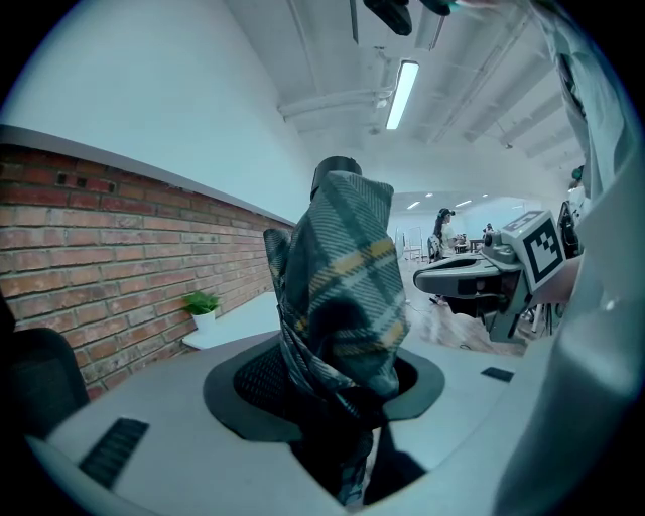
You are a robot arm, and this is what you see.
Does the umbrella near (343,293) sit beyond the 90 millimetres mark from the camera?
No.

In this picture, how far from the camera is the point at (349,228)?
Around 76 millimetres.

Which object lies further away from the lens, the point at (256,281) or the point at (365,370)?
The point at (256,281).

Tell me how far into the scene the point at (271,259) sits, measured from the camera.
Around 109 millimetres.

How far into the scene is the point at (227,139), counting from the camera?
Around 695 millimetres.

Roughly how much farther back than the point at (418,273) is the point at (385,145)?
Around 2839 millimetres.

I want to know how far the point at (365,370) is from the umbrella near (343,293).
Around 44 millimetres.

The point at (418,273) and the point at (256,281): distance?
Around 1251 millimetres.

